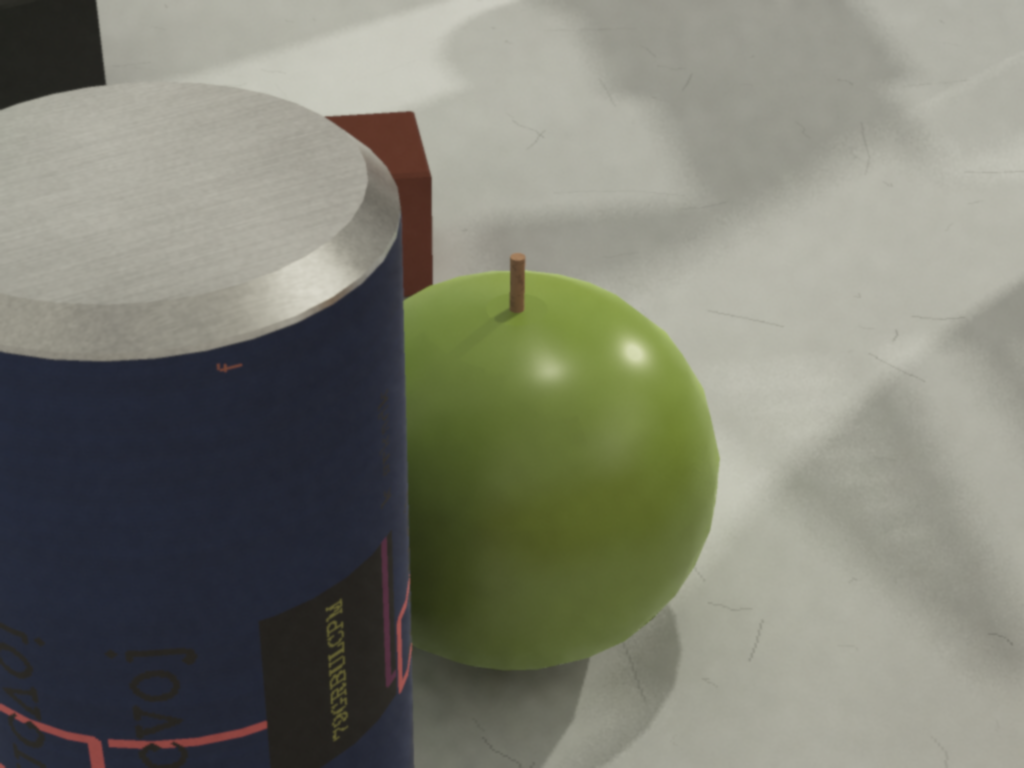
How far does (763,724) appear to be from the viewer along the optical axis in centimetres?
33.6

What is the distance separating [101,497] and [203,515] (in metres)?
0.01

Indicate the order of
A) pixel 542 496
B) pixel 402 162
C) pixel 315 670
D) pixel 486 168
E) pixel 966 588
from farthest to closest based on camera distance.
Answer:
pixel 486 168 → pixel 402 162 → pixel 966 588 → pixel 542 496 → pixel 315 670

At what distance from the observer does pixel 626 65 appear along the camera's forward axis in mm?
558

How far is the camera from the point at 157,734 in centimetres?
25.0

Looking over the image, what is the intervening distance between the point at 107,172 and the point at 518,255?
90 mm

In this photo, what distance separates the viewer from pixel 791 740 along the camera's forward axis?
333 mm

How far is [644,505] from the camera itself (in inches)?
12.30

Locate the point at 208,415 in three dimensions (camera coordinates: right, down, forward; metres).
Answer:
(-0.035, 0.004, 0.224)

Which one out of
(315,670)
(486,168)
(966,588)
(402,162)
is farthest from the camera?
(486,168)

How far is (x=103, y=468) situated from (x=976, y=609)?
19.5 centimetres

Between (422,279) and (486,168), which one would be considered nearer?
(422,279)

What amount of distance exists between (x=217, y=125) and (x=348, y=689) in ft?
0.26

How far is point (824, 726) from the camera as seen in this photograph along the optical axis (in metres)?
0.34

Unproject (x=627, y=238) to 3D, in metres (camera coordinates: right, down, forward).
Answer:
(0.028, -0.036, 0.475)

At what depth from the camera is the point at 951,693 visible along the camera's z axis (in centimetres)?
34.3

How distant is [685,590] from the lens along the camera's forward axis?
0.36 m

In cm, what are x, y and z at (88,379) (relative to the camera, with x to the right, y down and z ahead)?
(-4.8, -0.1, 21.8)

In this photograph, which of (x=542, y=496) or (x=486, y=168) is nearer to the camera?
(x=542, y=496)

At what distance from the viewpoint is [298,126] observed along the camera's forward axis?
0.835 ft

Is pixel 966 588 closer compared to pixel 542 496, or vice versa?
pixel 542 496

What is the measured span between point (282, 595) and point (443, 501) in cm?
6.7

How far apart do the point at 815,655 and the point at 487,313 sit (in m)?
0.09
